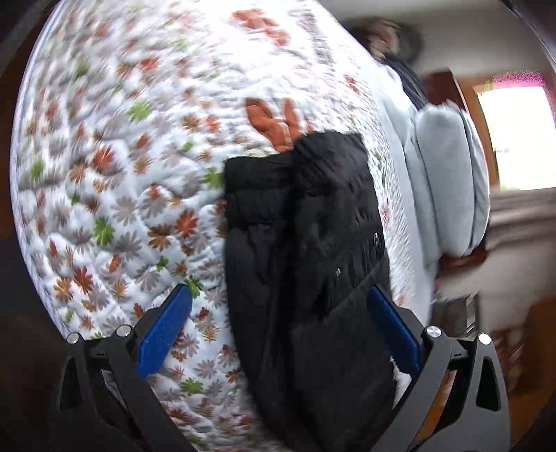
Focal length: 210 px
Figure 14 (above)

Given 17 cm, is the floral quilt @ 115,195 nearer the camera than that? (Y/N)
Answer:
Y
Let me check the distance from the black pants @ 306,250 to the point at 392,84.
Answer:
Approximately 111.2 cm.
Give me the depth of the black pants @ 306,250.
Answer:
Depth: 11.6 cm.
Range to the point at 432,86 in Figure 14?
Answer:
Looks like 117.7 cm.
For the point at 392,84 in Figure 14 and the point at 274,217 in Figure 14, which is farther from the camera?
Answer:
Probably the point at 392,84 in Figure 14.
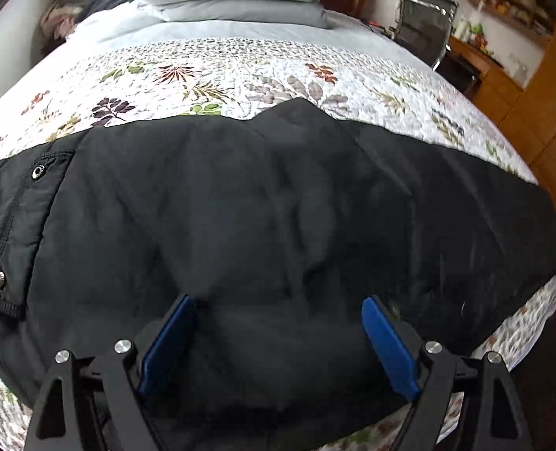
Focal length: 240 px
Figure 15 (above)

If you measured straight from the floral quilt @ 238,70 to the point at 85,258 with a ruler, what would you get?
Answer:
37.6 cm or so.
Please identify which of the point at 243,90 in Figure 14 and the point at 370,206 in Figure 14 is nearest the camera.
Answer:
The point at 243,90 in Figure 14, by the look of it.
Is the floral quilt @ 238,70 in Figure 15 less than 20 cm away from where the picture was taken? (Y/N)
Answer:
N
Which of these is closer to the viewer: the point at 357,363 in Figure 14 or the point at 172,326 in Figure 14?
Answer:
The point at 172,326 in Figure 14, it seems.
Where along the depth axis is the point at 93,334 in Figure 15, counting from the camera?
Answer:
It's 7.9 cm away.
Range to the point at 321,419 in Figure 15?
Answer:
Close to 8.6 cm.
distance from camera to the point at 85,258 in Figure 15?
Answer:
Close to 9.2 cm.
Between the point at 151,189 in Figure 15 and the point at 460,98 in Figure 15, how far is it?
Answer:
About 98.7 cm.
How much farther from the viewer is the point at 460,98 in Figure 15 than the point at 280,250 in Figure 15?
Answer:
The point at 460,98 in Figure 15 is farther by 48.1 cm.
